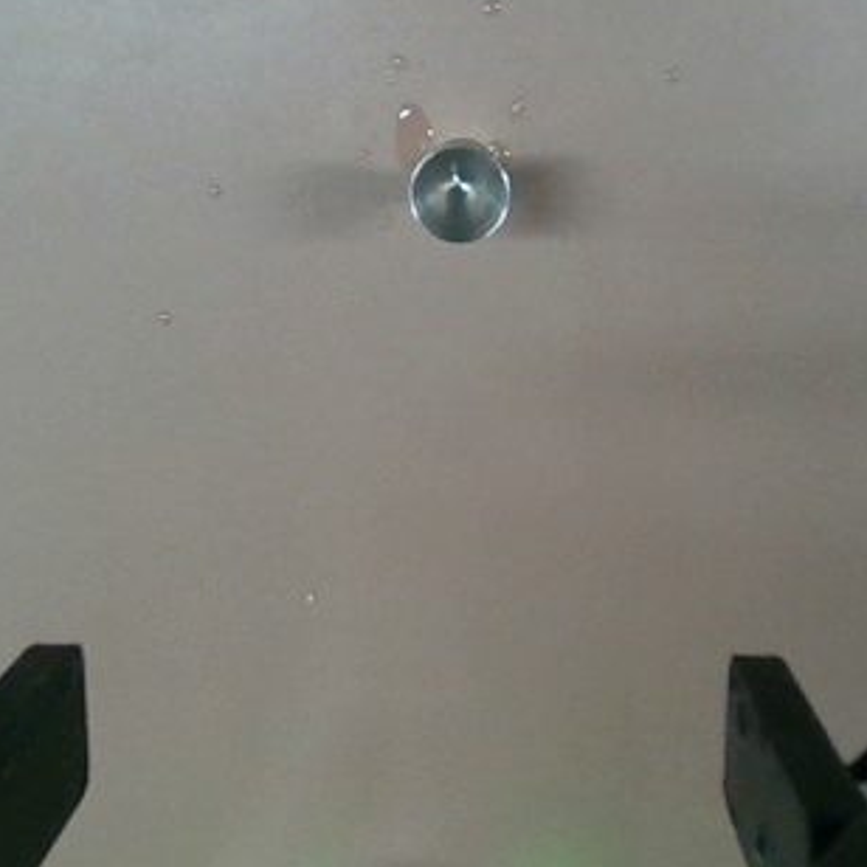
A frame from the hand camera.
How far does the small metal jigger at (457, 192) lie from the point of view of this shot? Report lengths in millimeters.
I'd say 529 millimeters.

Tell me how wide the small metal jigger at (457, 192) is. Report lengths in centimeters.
About 4.9 centimeters across.

